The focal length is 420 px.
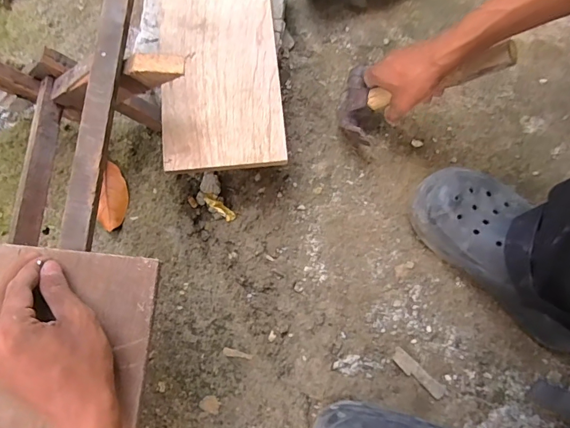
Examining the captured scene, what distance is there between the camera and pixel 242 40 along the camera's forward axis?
21.33 inches

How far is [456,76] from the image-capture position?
50.2 centimetres

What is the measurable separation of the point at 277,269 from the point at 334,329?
10.8cm

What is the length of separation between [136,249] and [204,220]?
0.102 m

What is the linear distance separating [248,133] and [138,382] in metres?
0.304

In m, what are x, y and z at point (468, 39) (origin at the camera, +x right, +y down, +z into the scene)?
(0.177, -0.170, 0.433)

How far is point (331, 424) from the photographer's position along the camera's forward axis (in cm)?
48.0

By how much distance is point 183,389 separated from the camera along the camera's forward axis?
520 millimetres

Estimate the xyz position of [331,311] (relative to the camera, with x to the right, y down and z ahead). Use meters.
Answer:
(0.059, 0.130, 0.566)

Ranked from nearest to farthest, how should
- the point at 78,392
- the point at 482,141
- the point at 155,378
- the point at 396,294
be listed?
the point at 78,392 < the point at 155,378 < the point at 396,294 < the point at 482,141

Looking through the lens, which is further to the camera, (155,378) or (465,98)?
(465,98)

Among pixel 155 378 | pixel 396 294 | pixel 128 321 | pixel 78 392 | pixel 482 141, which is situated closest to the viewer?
pixel 78 392

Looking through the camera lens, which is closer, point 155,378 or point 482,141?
point 155,378

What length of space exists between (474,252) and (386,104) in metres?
0.216

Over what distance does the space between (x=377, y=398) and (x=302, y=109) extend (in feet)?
1.331

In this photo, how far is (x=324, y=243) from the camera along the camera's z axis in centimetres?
58.2

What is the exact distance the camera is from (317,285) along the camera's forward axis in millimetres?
571

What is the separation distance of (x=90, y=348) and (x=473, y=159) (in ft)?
1.834

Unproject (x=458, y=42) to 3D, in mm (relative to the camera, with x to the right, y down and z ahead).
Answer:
(171, -171, 440)

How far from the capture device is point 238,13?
1.817ft

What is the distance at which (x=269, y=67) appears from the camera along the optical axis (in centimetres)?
53.3

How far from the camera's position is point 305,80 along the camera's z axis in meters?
0.640
